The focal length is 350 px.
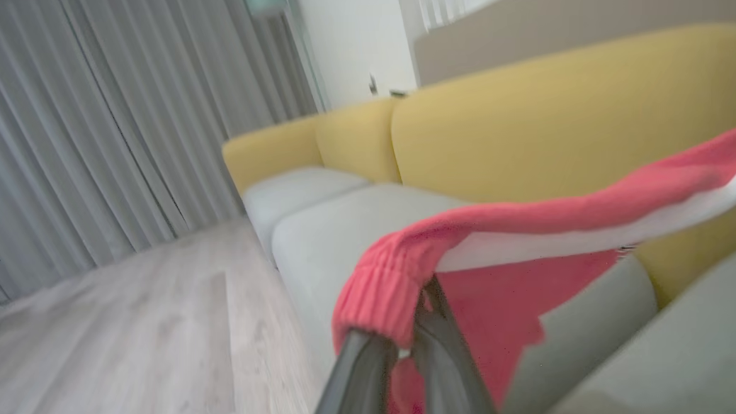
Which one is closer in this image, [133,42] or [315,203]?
[315,203]

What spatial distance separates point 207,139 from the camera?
318.5cm

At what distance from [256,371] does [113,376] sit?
64.2cm

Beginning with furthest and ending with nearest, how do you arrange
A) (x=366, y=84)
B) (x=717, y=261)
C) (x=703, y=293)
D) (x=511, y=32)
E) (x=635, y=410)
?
(x=366, y=84) > (x=511, y=32) > (x=717, y=261) > (x=703, y=293) > (x=635, y=410)

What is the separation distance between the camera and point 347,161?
2050 millimetres

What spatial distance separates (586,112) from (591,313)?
1.268 ft

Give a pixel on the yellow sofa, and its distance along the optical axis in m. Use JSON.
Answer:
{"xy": [571, 110], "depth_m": 0.677}

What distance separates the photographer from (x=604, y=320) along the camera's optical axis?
498 millimetres

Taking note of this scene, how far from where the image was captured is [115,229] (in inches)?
117.68

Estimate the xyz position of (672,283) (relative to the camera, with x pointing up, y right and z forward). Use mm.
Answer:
(-140, 568, 574)

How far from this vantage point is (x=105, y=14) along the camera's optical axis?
280.3cm

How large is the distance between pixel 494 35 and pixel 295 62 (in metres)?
2.547

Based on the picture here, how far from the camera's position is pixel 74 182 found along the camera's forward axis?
285.2 cm

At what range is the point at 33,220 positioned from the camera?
2773 millimetres

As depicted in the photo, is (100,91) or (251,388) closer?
(251,388)

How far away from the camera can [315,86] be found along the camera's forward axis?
3.242 m

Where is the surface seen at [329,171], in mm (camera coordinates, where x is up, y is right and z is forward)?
(205, -222, 2126)

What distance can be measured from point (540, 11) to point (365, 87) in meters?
1.405
